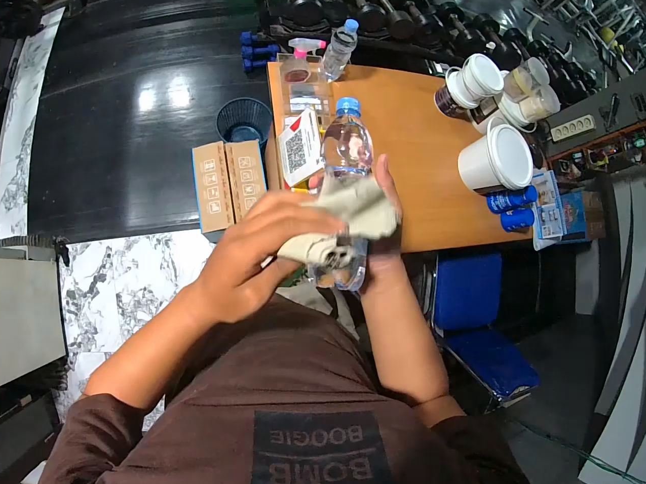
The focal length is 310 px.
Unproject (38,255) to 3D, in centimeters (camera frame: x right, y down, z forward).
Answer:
(-132.5, 5.7, 101.0)

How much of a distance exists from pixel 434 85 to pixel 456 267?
2.401ft

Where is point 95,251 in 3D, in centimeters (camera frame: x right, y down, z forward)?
(-116.2, 4.2, 129.6)

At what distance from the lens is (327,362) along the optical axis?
0.361 metres

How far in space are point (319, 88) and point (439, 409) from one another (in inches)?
32.62

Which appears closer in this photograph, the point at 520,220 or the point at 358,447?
the point at 358,447

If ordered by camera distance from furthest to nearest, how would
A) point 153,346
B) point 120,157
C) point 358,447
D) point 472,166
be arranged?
point 120,157 > point 472,166 > point 153,346 > point 358,447

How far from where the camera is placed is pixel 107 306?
4.196 ft

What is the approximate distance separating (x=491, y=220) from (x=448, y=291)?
0.403 m

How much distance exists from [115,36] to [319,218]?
2.125 m

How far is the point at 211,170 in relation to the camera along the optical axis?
3.705 ft

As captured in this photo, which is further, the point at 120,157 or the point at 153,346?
the point at 120,157

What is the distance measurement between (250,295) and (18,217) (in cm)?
195.3

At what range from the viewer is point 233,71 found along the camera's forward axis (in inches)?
60.88

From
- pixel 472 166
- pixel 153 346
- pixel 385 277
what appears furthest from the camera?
pixel 472 166

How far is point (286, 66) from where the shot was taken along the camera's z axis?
0.742 metres

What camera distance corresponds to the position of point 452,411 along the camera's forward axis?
354 mm

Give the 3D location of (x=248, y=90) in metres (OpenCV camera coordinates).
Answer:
(-0.395, -0.884, 1.611)

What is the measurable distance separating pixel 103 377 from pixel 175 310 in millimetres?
146

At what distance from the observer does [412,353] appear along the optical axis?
1.272ft

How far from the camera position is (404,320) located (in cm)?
38.3

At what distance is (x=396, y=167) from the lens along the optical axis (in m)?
0.880

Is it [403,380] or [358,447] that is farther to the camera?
[403,380]
